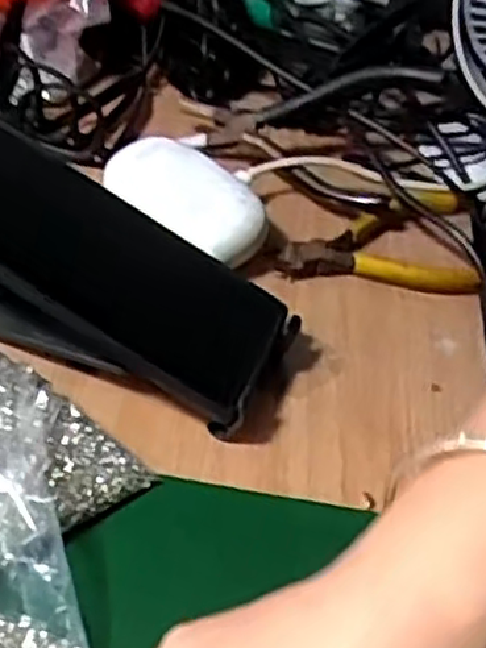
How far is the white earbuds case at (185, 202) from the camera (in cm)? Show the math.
Edges: (117, 151), (261, 246)
Actual size ≈ 8.9 cm
Size in the image = sqrt((261 - 117)^2 + (246 - 151)^2) = 173 px
Focal length ≈ 900 px
Distance = focal length * actual size / size in the image = 900 * 8.9 / 173 = 46.3 cm
